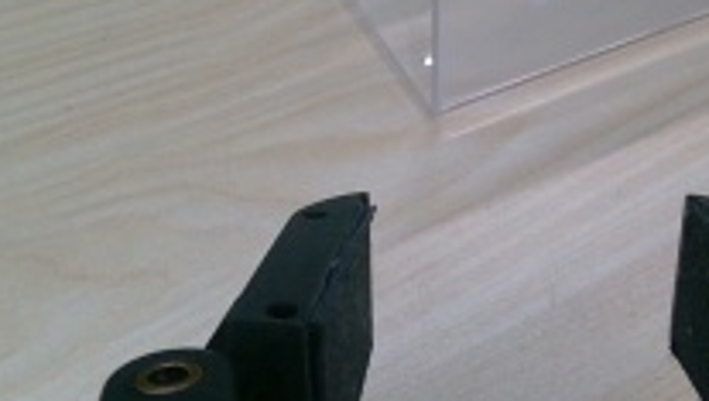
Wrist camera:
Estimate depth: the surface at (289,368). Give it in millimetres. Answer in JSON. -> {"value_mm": 78}
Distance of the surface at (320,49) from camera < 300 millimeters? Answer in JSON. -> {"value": true}
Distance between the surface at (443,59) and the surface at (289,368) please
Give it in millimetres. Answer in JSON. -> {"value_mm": 118}
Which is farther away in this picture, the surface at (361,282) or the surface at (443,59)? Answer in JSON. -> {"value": "surface at (443,59)"}
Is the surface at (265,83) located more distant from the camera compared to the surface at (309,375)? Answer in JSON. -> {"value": true}
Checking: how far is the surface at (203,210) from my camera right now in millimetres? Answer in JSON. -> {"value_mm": 183}
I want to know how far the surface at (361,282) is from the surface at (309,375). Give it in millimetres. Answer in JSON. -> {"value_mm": 25}
